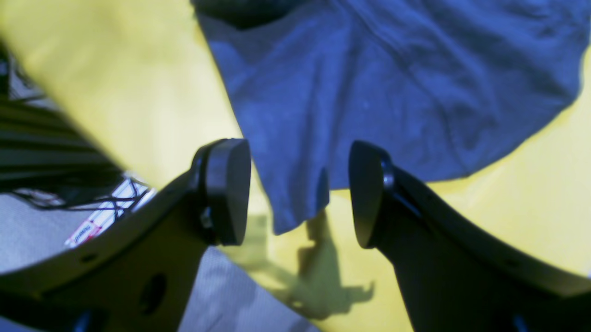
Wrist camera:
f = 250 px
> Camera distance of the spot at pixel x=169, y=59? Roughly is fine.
The distance between the lens and the spot at pixel x=169, y=59 is 169 mm.
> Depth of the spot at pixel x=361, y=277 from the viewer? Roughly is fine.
The camera is separated from the spot at pixel x=361, y=277 by 222 mm.
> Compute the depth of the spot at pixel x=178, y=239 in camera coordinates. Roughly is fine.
From where the picture was taken, the spot at pixel x=178, y=239 is about 75 mm away.
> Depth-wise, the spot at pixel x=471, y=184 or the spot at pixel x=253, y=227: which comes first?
Looking at the spot at pixel x=471, y=184 and the spot at pixel x=253, y=227, the camera sits closer to the spot at pixel x=253, y=227.
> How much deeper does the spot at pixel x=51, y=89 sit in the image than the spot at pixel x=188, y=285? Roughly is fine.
The range offset of the spot at pixel x=51, y=89 beyond the spot at pixel x=188, y=285 is 74 mm.
